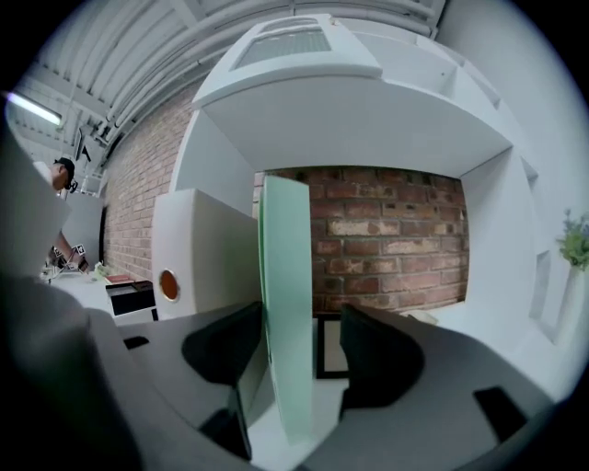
From this vantage point, how far off is pixel 403,247 in millimeters?
Answer:
about 377 millimeters
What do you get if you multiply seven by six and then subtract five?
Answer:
Seven times six is 42, and subtracting five gives 37.
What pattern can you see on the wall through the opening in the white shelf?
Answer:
It has rows of reddish-brown bricks with lighter mortar lines between them.
How much greater is the camera distance to pixel 255,139 than to pixel 251,258 in millimeters?
Answer:
about 61 millimeters
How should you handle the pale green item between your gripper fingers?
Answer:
Grip it gently and keep it upright
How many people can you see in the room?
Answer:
One person
Tell me the depth offset from the white binder seen at 199,258 to pixel 342,209. Report lengths in millimeters.
Answer:
about 314 millimeters
